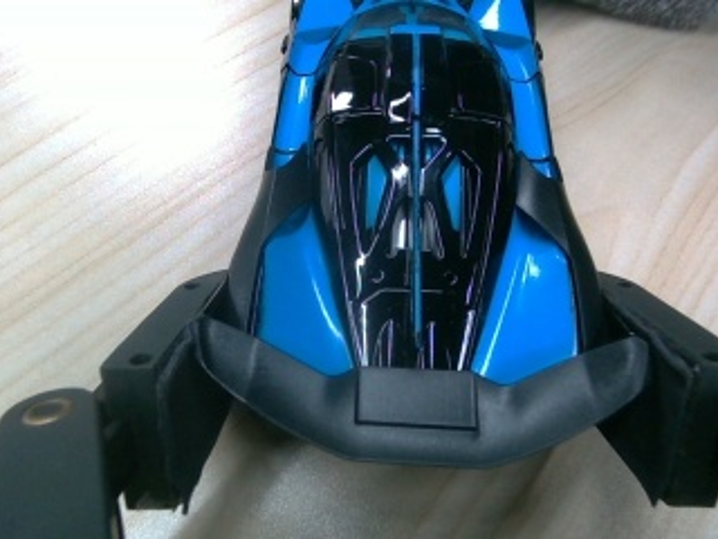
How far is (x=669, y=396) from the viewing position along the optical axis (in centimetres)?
6.5

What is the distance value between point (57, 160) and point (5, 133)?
2.1 centimetres

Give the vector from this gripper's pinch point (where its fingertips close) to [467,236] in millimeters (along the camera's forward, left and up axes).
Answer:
(-37, -8, 13)

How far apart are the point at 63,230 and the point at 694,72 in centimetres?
19.2

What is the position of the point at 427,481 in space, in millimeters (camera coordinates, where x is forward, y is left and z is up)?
(94, -13, -41)

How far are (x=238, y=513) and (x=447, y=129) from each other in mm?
80

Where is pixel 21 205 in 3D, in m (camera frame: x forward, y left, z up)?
(0.127, 0.089, 0.017)

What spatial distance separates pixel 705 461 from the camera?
0.210 ft

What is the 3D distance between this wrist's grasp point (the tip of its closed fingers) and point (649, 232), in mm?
68

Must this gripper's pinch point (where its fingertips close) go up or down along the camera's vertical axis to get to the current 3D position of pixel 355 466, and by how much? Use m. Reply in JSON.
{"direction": "down", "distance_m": 0.031}

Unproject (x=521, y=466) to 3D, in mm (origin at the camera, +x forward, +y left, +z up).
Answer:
(95, -32, -38)

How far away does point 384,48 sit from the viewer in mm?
102

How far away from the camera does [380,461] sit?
66 mm

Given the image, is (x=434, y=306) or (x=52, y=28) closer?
(x=434, y=306)

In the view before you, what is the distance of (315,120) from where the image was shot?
0.301 ft

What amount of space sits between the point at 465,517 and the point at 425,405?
3.6cm

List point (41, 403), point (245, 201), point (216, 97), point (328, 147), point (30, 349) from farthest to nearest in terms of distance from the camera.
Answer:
point (216, 97) → point (245, 201) → point (30, 349) → point (328, 147) → point (41, 403)

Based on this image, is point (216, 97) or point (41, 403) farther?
point (216, 97)

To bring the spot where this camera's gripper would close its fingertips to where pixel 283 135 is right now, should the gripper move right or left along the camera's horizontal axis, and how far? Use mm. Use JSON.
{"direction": "left", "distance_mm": 23}

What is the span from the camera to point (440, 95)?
9.5cm

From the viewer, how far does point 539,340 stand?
0.070m

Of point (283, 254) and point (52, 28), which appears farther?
point (52, 28)

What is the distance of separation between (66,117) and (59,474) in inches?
5.03

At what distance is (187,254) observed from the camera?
11.9cm

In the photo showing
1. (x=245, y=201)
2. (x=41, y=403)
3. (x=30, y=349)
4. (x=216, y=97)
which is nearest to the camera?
(x=41, y=403)

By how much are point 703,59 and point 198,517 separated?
0.637 ft

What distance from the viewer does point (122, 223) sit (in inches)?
4.89
